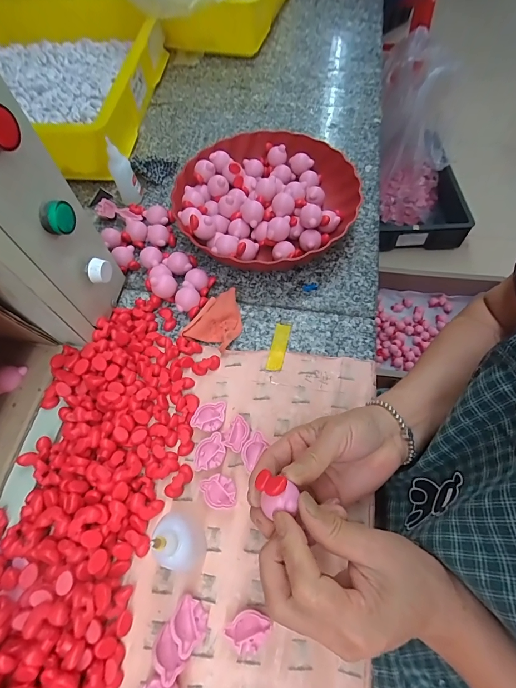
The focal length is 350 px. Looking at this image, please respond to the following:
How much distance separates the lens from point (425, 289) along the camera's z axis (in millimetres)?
1275

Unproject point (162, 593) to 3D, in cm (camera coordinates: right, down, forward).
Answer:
(-8.0, 21.1, 29.1)

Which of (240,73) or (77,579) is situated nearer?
(77,579)

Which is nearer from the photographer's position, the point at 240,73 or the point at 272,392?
the point at 272,392

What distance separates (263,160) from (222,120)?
0.181m

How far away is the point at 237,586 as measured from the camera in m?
0.290

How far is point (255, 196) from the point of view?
46.6 cm

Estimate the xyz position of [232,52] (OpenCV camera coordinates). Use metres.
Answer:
(-0.054, -0.623, 0.737)

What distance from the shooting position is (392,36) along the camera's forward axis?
1.979m

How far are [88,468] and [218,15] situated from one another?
828 millimetres

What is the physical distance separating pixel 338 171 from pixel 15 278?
418mm

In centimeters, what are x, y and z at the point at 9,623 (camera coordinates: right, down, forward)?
(-19.2, 21.7, 26.7)

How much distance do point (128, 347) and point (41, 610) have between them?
235mm

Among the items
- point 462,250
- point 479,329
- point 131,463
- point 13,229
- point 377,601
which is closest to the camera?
point 377,601

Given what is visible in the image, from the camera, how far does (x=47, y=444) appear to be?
33.6cm

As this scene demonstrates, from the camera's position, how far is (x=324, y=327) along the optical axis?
407mm

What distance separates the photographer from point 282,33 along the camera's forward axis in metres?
0.811

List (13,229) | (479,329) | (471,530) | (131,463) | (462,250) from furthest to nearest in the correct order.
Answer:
(462,250), (479,329), (131,463), (13,229), (471,530)

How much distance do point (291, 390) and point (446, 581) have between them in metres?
0.196

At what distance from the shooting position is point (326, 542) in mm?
231

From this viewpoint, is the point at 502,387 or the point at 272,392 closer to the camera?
the point at 502,387

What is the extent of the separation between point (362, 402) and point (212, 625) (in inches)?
9.30

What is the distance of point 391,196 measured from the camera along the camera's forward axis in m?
1.502
